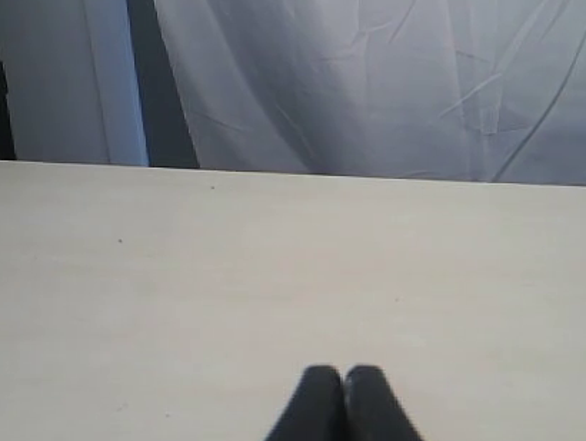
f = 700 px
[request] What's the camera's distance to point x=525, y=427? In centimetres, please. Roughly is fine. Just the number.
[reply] 38
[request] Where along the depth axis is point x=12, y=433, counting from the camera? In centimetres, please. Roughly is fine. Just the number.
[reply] 40
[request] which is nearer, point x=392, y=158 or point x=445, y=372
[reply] point x=445, y=372
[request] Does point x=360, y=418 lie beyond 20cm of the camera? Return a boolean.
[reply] False
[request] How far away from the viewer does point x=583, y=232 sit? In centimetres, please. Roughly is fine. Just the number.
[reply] 58
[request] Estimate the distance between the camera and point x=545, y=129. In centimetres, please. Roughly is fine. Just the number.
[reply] 78
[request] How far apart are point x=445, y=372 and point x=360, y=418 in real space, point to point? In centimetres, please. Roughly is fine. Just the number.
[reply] 35
